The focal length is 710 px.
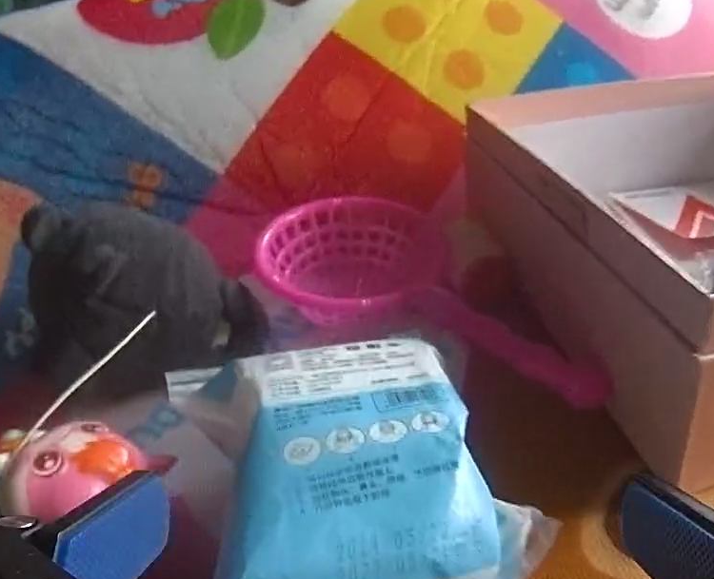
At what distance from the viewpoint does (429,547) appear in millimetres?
147

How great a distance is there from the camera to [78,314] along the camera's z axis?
241 millimetres

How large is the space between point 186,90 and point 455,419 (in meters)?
0.255

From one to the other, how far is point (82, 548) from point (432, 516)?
0.258 feet

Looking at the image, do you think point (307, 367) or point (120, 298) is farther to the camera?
point (120, 298)

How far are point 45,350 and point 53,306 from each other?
0.76 inches

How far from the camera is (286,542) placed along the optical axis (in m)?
0.146

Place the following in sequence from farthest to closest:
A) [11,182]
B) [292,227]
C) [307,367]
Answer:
1. [11,182]
2. [292,227]
3. [307,367]

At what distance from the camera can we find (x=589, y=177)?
0.347 metres

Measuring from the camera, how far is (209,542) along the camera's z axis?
0.202 meters

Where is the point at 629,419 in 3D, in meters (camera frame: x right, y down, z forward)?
(0.084, 0.040, 0.207)

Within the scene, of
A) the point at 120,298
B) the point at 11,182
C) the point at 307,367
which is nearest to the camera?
the point at 307,367

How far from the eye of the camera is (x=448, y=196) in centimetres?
35.9

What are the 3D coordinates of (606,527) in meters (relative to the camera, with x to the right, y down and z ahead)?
(0.070, 0.067, 0.184)

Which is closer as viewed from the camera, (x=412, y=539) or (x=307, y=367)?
(x=412, y=539)

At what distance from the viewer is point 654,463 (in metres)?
0.195

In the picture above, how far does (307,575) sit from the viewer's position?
14.1 centimetres

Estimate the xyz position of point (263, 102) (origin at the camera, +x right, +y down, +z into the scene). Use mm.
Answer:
(-49, -97, 358)

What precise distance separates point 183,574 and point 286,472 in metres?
0.062

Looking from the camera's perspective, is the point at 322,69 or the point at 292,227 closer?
the point at 292,227

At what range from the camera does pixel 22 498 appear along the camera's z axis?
18.0 centimetres

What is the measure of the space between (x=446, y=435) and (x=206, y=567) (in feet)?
0.278
